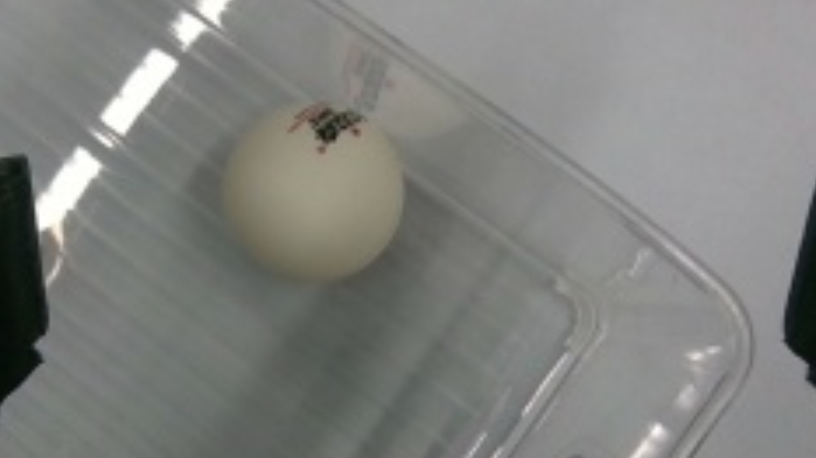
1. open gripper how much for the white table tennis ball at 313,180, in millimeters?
about 40 millimeters
